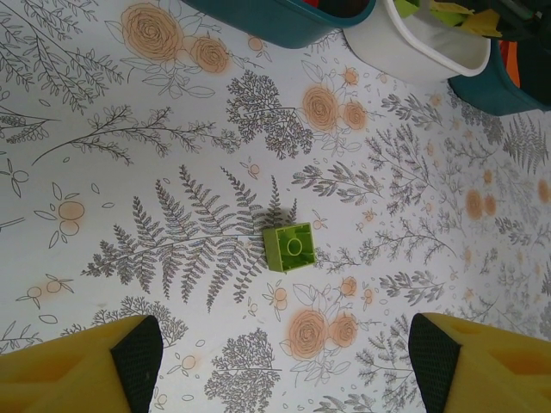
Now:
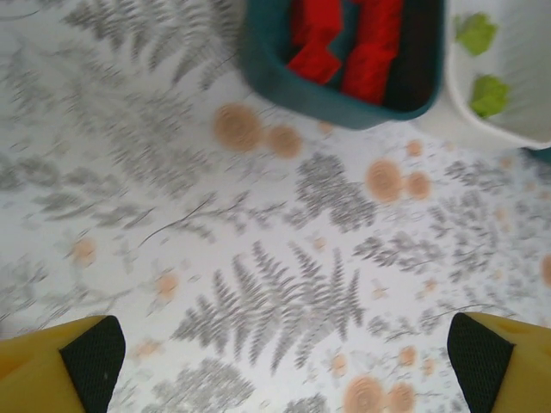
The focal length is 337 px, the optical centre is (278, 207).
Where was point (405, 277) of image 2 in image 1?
[345, 208]
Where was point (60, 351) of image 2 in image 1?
on the gripper
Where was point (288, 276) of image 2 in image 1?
[221, 204]
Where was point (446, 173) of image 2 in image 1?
[382, 105]
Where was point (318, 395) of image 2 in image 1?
[258, 330]
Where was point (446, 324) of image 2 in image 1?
[384, 255]
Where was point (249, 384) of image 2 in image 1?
[181, 322]
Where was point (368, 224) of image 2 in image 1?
[305, 151]
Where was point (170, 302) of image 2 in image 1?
[78, 233]
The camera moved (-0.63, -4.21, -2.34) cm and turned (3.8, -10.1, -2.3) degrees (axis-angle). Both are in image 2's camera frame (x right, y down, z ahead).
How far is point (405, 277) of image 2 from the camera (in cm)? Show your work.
Same point in image 1: (345, 208)
Lens distortion: small
With the camera's turn undone = (345, 208) rotated by (-3.8, 10.1, 2.3) degrees = (409, 235)
Parallax in y = 235 − 277 = -42 px
Pixels from centre = 235 − 207 = 28 px
Depth = (focal length × move down − pixels from centre × move ahead) / parallax = (337 × (-4.21) − 28 × (-2.34)) / (-42) = (-1418.77 − (-65.52)) / (-42) = -1353.25 / (-42) = 32.2 cm
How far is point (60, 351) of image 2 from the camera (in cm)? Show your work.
Same point in image 1: it moves with the camera, so can't triangulate
Depth ≈ 7.0 cm
